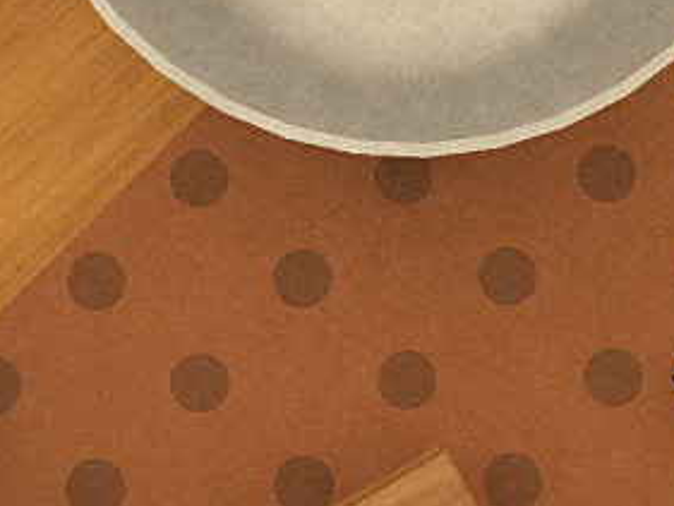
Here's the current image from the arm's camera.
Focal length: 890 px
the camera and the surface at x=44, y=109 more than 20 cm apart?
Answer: Yes.
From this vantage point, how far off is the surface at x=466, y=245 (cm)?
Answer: 26.3 cm.
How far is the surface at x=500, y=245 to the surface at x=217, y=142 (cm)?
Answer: 8.9 cm.
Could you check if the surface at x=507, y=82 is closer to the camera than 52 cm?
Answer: Yes.
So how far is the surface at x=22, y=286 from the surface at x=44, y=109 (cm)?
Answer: 5.3 cm.
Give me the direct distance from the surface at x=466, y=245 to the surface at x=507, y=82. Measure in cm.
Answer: 4.7 cm.
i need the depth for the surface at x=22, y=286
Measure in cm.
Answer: 26.4 cm.
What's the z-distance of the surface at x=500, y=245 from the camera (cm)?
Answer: 26.3 cm.
